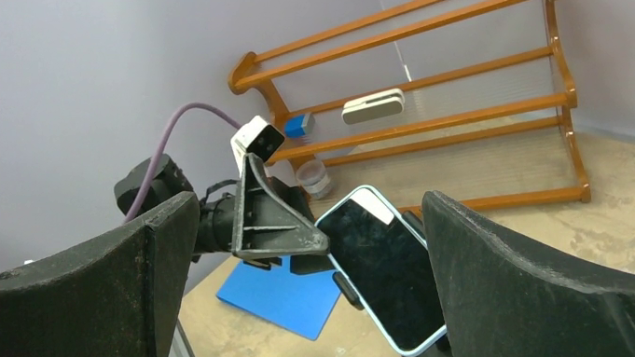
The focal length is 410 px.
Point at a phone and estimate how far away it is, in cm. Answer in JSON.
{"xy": [379, 257], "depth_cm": 35.4}
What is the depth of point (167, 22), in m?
0.664
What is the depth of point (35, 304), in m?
0.062
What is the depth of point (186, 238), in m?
0.136
